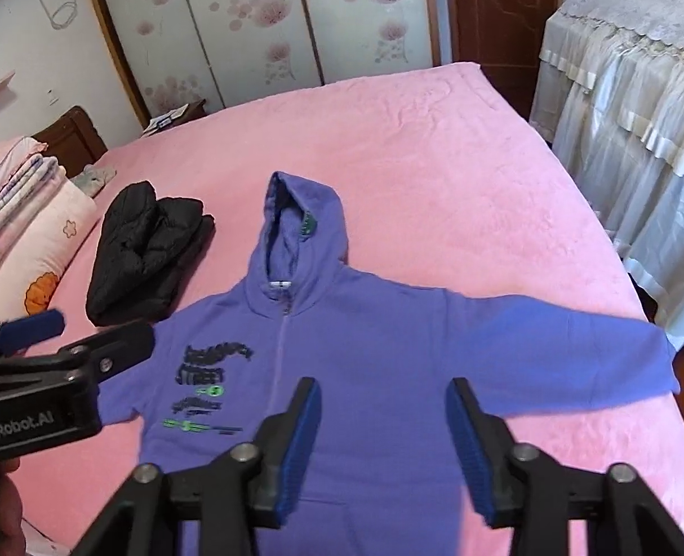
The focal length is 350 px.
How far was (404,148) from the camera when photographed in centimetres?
81.2

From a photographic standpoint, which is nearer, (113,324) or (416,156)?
(113,324)

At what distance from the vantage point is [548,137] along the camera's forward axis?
4.796ft

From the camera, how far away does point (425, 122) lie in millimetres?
890

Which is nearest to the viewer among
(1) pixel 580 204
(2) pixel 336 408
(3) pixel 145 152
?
(2) pixel 336 408

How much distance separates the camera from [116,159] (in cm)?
147.0

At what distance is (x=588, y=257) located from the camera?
1.561ft

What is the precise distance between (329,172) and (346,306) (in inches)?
16.67

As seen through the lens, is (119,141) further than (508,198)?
Yes

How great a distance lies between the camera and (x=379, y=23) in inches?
63.25

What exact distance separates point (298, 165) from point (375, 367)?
2.029ft

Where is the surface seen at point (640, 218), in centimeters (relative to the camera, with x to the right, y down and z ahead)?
(96.7, -21.6, 80.6)

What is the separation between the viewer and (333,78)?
1.91 meters

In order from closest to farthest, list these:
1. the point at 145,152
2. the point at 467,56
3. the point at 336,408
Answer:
1. the point at 336,408
2. the point at 145,152
3. the point at 467,56

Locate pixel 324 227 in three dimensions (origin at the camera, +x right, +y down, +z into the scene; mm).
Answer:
(-34, -93, 642)

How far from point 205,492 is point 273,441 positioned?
25 millimetres

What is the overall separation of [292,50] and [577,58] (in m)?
1.57

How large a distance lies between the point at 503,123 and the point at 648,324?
2.163ft

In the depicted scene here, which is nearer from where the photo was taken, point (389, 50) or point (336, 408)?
point (336, 408)

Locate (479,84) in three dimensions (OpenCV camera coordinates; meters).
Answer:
(0.463, -0.698, 1.020)

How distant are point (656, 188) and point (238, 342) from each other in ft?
3.96

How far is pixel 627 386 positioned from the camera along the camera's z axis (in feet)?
1.06

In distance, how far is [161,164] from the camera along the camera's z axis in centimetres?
122.4
